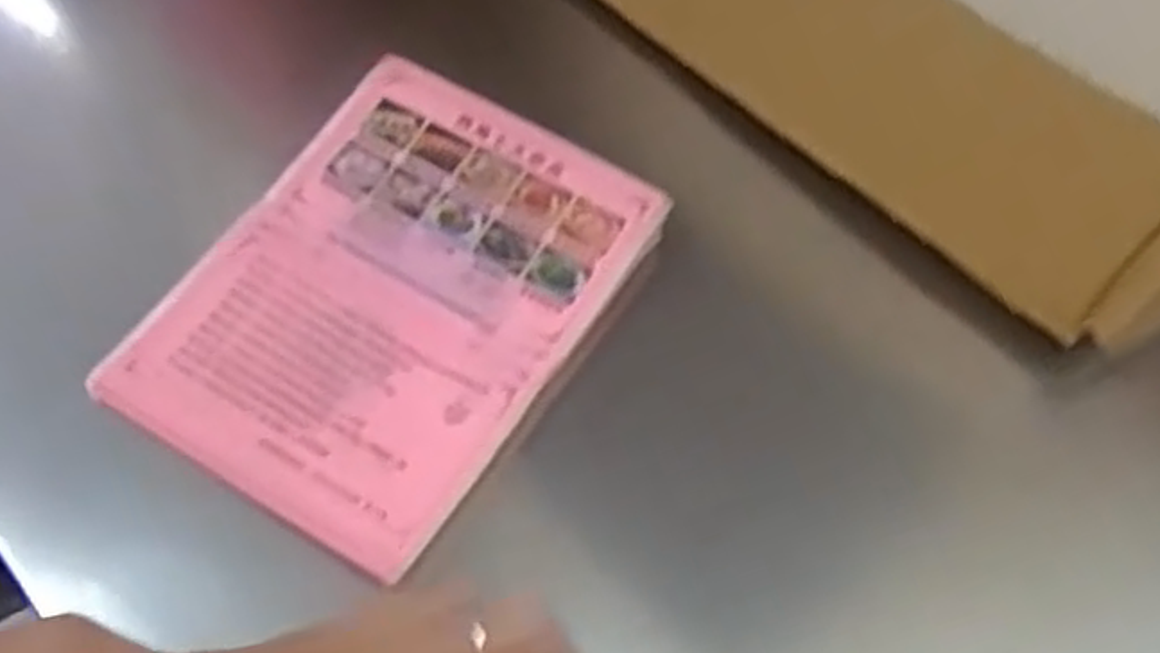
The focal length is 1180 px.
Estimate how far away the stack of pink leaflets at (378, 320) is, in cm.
40.2
